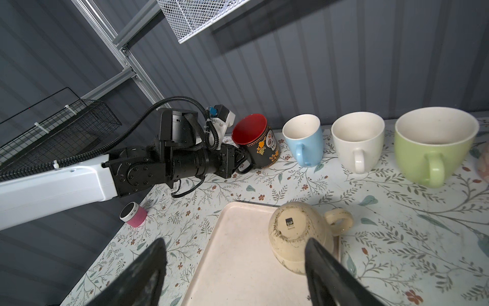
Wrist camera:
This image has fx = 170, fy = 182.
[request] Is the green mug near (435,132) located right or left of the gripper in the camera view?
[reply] Right
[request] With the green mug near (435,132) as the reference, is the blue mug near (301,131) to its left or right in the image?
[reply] Left
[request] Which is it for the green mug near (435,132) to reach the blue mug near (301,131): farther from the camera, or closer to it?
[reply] Farther
